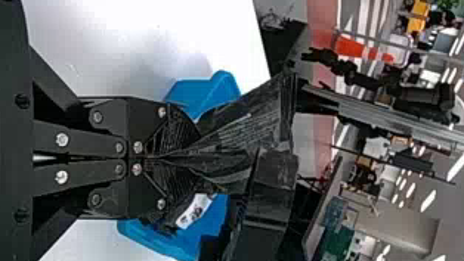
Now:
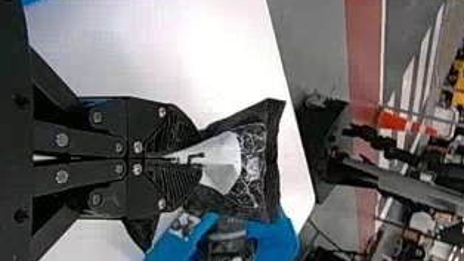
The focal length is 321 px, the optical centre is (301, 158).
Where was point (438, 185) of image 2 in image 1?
[395, 109]
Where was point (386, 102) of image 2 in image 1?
[343, 27]
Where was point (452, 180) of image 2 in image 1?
[411, 104]
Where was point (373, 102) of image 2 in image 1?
[330, 26]
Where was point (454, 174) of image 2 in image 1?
[412, 98]
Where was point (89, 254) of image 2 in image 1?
hidden
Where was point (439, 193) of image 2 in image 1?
[396, 118]
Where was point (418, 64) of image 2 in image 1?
out of view
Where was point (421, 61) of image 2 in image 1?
out of view
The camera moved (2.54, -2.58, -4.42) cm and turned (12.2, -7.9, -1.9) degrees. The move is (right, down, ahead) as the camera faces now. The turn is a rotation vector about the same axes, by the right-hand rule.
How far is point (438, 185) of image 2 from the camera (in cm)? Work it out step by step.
Match in image 1: (395, 109)
Lens distortion: small
With the camera's turn undone = (395, 109) rotated by (-12.2, 7.9, 1.9) degrees = (445, 181)
Shift in x = 445 − 438 = 7 px, too small to triangulate
Estimated depth ≈ 188.2 cm
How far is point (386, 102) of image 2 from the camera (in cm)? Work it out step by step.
Match in image 1: (343, 27)
Lens distortion: small
With the camera's turn undone = (343, 27) rotated by (-12.2, 7.9, 1.9) degrees = (388, 101)
Shift in x = 388 − 386 = 2 px, too small to triangulate
Estimated depth ≈ 436.4 cm
